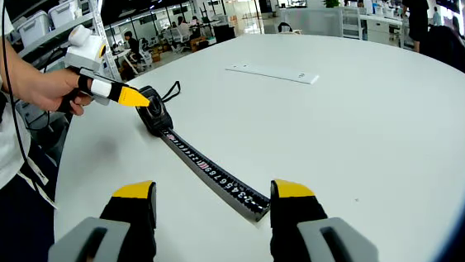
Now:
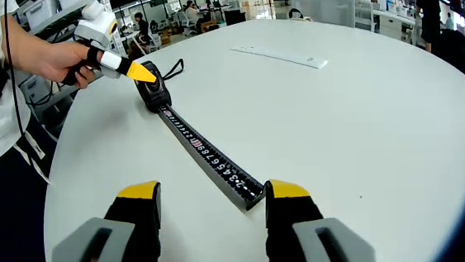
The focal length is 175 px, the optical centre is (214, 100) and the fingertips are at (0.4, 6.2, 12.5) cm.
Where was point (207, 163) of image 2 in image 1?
[216, 183]
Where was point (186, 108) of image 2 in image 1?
[187, 130]
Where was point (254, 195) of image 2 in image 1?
[262, 208]
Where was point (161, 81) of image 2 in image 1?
[162, 105]
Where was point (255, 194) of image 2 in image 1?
[263, 207]
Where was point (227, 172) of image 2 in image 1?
[235, 190]
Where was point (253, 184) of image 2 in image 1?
[261, 199]
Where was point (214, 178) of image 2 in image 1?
[223, 196]
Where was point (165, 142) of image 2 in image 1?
[171, 165]
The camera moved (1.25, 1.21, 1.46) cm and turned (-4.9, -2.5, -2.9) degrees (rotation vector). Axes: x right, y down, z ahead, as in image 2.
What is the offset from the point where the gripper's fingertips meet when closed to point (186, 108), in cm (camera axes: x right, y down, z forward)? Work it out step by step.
In image 1: (187, 130)
Lens distortion: small
Corrected for the turn = (187, 130) rotated by (4.9, 2.5, 2.9) degrees = (194, 113)
Parallax in x = 194 - 186 = 8 px, too small to triangulate
Depth by eye ≈ 29.7 cm
Right of the camera ≈ -4.9 cm
Down from the camera ≈ 1.5 cm
Offset = (right, down, depth) - fingertips = (-4.9, 1.5, 29.7) - (0.4, 6.2, 12.5) = (-5.3, -4.7, 17.2) cm
Between the fingers? no
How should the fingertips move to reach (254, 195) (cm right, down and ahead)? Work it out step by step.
In image 1: (262, 208)
Lens distortion: too large to triangulate
Depth by eye ≈ 13.1 cm
Right of the camera ≈ 3.4 cm
Down from the camera ≈ 8.2 cm
Offset = (right, down, depth) - fingertips = (3.4, 8.2, 13.1) - (0.4, 6.2, 12.5) = (3.0, 2.0, 0.6) cm
Between the fingers? no
